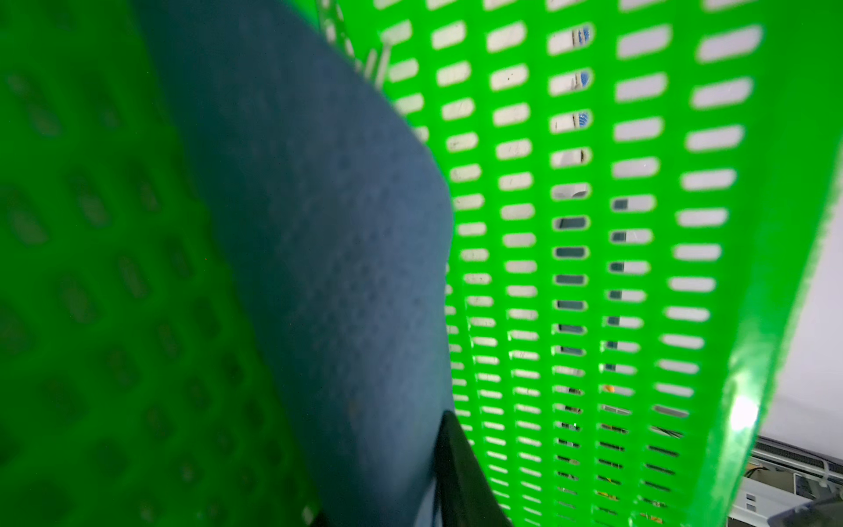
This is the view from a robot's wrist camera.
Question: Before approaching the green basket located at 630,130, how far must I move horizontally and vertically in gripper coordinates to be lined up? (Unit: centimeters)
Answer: Right by 4.7 centimeters, up by 8.2 centimeters.

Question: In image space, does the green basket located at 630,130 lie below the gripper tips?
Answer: No.

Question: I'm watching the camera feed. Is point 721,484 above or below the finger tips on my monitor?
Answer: Below.

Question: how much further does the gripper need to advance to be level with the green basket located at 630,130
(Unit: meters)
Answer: 0.006 meters.

